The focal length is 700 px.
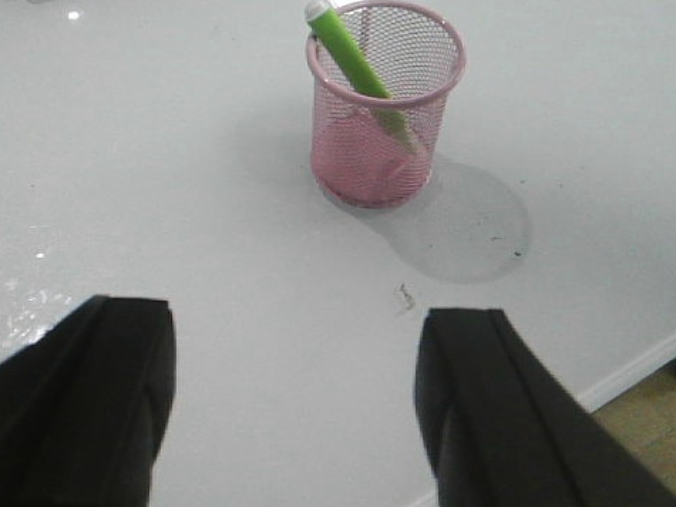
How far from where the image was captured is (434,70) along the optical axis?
0.415 m

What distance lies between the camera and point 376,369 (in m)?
0.390

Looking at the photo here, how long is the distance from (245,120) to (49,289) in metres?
0.174

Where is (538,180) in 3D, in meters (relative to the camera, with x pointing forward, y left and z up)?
(0.466, -0.132, 0.049)

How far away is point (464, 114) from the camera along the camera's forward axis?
49.5cm

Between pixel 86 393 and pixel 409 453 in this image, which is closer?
pixel 86 393

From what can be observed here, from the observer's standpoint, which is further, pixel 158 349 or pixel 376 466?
pixel 376 466

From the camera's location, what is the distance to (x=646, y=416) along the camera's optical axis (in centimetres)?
117.3

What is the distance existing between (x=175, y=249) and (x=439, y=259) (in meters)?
0.161

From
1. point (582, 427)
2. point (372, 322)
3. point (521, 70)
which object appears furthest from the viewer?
point (521, 70)

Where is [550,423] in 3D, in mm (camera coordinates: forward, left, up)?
(89, -26, -20)

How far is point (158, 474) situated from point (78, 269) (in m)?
0.134

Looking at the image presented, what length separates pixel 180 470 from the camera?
1.172 feet

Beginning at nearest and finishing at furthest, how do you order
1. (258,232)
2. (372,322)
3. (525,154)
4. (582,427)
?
1. (582,427)
2. (372,322)
3. (258,232)
4. (525,154)

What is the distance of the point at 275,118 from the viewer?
48.7cm

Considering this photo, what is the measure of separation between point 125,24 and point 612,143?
375mm

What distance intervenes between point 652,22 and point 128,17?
1.369 ft

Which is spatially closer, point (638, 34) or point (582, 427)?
point (582, 427)

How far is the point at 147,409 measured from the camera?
9.6 centimetres

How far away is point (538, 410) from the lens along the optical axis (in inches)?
3.60

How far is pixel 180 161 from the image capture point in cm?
46.3

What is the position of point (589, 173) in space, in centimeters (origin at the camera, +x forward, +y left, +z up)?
(47.1, -16.6, 5.4)

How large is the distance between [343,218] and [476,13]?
0.233 m
